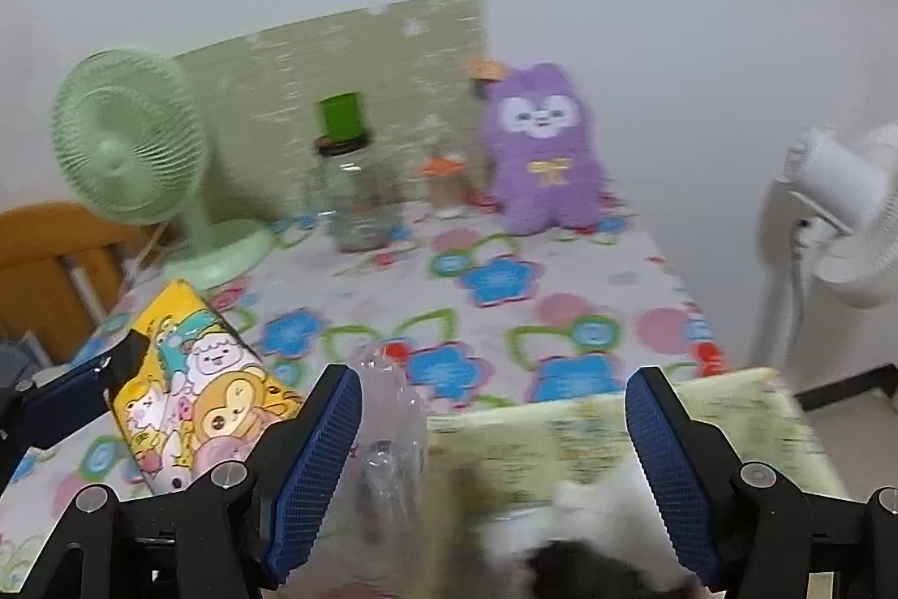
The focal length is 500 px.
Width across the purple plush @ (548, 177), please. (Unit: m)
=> Best guess: 0.12 m.
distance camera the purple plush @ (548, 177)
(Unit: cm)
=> It's about 57 cm away.
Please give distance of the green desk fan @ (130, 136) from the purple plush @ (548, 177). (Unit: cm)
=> It comes to 47 cm.
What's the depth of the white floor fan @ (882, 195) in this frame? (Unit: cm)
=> Close to 53 cm.
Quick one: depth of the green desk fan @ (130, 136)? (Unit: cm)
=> Close to 41 cm.
